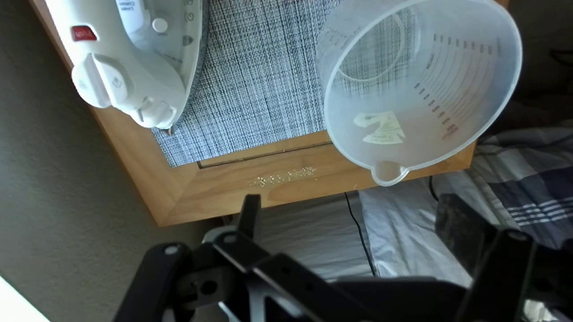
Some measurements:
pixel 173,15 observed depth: 24.6 cm.
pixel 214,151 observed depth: 37.0 cm.
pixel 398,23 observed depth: 31.4 cm.
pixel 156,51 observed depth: 25.1 cm.
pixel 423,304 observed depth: 8.6 cm.
